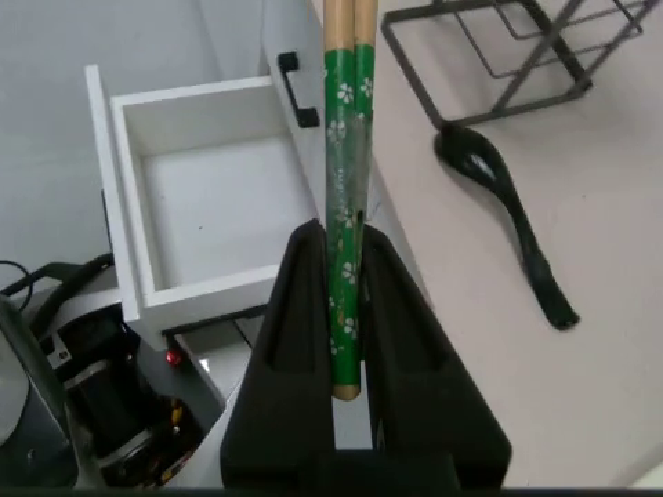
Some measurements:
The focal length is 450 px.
If you measured from the camera, would the spot at column 228, row 365 or the spot at column 600, row 220 be closer? Answer in JSON. Answer: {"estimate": "spot at column 600, row 220"}
Between the spot at column 194, row 435 and the spot at column 467, row 116, what's closest to the camera? Answer in JSON. Answer: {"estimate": "spot at column 467, row 116"}
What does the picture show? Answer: A black gripper holds green-patterned chopsticks near an open, empty white drawer, with a black spoon and a dark wire rack on a pale surface to the right.
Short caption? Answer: Gripper above an open drawer
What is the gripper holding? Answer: It is holding a pair of wooden chopsticks with a green floral pattern.
Is the black spoon at column 493, row 169 nearer than 60 cm to the camera or not? Answer in JSON. Answer: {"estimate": true}
what depth is the white drawer at column 199, row 193 at
Use cm. Answer in JSON. Answer: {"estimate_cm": 75.2}
